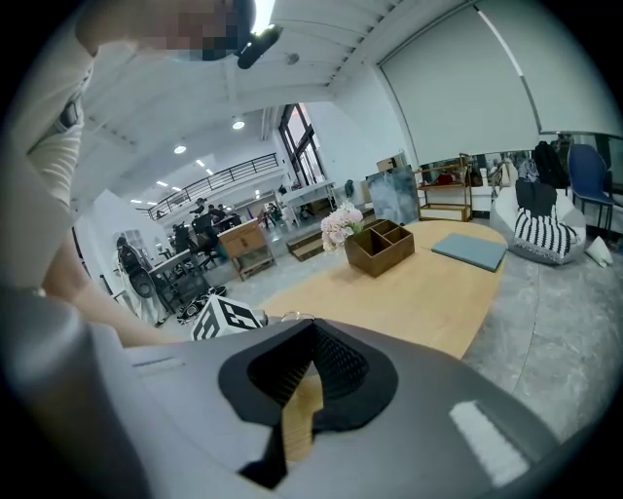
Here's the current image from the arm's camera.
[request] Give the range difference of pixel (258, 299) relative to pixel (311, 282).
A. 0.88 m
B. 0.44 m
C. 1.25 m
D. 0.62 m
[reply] A. 0.88 m
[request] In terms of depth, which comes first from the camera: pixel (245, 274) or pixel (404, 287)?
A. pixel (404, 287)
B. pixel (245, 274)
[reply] A. pixel (404, 287)
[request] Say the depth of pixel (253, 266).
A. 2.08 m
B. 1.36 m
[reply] A. 2.08 m
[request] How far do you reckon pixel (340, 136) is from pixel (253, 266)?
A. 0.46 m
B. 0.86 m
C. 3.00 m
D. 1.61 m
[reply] C. 3.00 m
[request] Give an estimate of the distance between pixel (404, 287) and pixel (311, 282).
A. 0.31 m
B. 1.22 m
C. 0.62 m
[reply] A. 0.31 m
